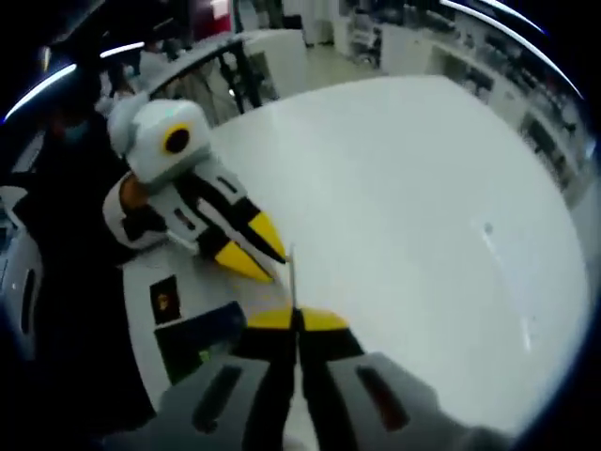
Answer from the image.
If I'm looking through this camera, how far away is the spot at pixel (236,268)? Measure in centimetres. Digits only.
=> 15.0
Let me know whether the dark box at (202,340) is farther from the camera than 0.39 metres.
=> nope
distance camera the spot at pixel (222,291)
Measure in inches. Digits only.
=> 8.8
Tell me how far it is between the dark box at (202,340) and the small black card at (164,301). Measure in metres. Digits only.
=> 0.088
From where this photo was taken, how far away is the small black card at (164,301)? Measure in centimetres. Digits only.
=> 22.2
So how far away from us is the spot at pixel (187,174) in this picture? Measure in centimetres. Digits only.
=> 16.2
